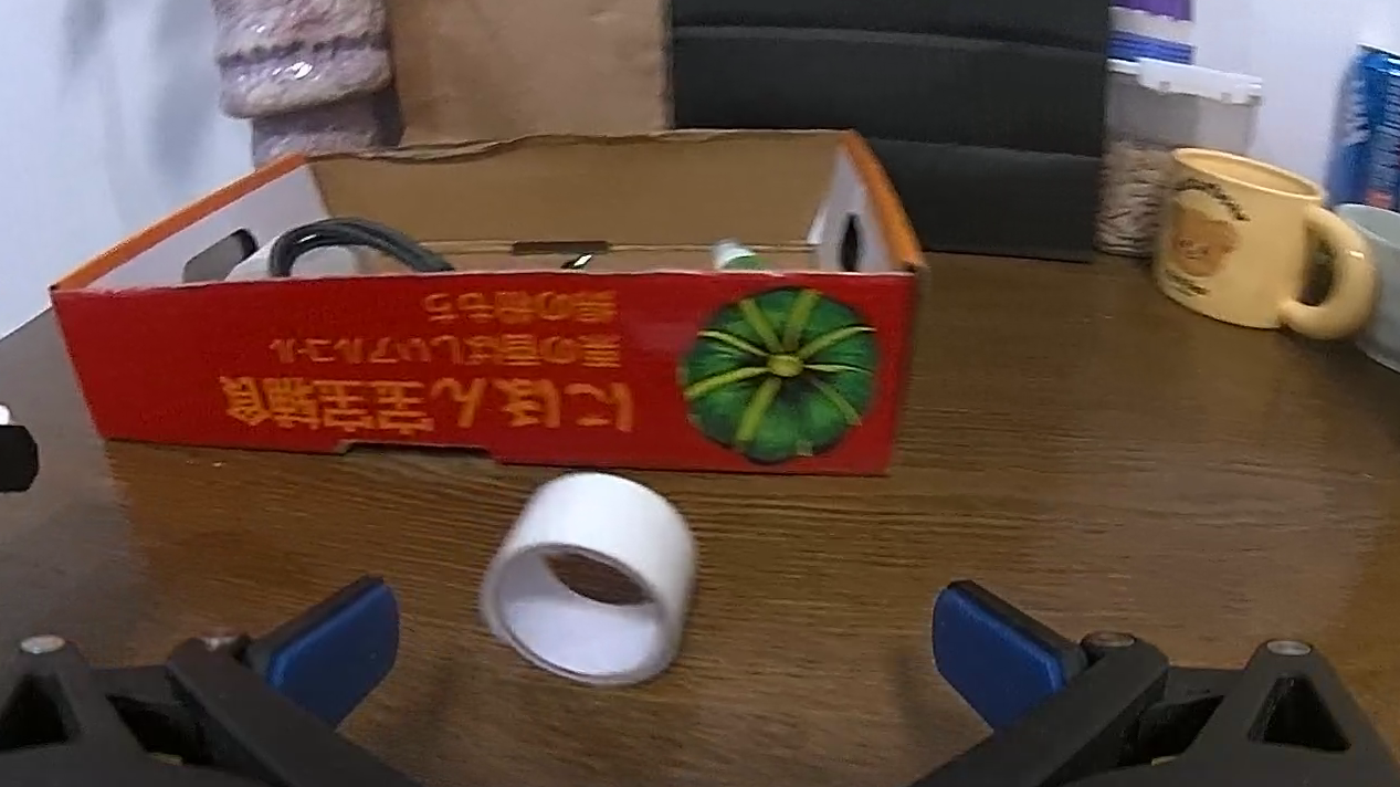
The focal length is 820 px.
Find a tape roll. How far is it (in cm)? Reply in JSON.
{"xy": [620, 524], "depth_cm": 17.7}
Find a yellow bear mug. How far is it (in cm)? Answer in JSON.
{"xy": [1240, 220], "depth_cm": 34.0}
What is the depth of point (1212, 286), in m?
0.363
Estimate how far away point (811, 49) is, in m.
0.428
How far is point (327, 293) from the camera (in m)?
0.245
